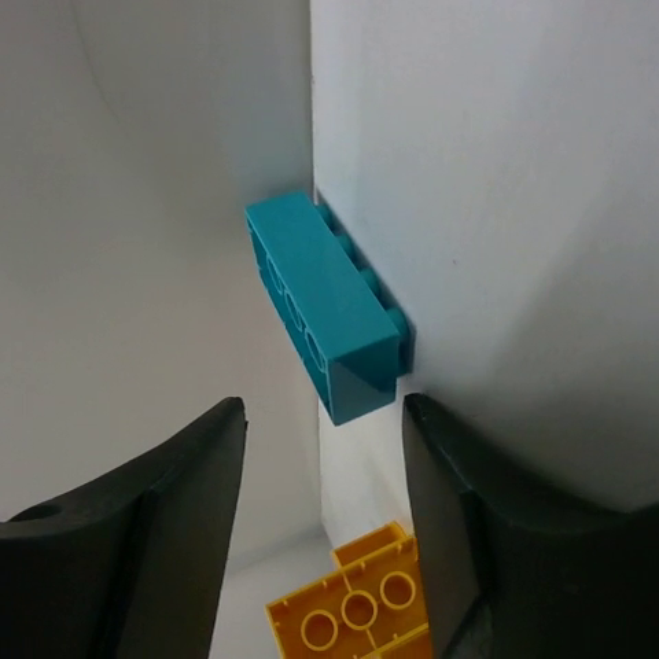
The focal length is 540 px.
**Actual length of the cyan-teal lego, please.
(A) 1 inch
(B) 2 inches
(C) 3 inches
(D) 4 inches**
C

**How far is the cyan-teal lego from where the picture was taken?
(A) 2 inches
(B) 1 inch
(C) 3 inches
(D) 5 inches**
D

